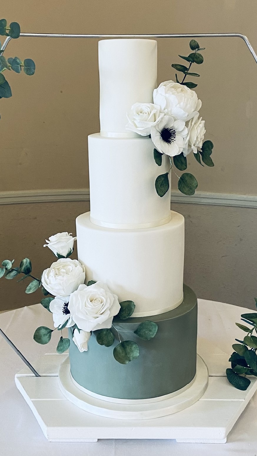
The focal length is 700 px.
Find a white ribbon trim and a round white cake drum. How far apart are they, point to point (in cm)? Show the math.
White ribbon trim: pixel (130, 224), depth ≈ 132.8 cm
Round white cake drum: pixel (134, 408), depth ≈ 132.0 cm
Difference in the image plane ≈ 34.8 cm
Depth difference = 132.8 - 132.0 = 0.8 cm
Total distance = √(difference in the image plane² + depth difference²) = √(34.8² + 0.8²) = 34.8 cm
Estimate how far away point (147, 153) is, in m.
1.306
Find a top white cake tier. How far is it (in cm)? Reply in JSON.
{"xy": [124, 81], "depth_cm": 130.3}
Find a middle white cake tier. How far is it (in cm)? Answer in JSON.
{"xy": [136, 262], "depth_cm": 131.7}
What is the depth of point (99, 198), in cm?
134.4
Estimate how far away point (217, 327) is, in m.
1.748
